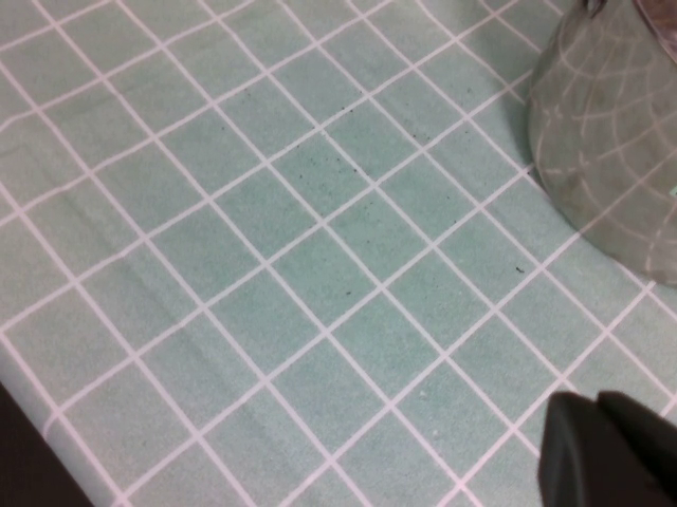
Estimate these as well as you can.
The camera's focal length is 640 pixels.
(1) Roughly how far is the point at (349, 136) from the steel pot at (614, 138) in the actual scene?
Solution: 14.2 centimeters
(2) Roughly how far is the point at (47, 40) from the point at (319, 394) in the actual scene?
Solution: 25.3 centimeters
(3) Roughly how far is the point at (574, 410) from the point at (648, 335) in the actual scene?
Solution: 28.9 centimeters
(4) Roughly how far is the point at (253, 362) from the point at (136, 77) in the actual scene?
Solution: 17.9 centimeters
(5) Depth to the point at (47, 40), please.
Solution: 36.8 centimeters
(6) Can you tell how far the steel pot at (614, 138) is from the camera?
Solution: 32.0 centimeters
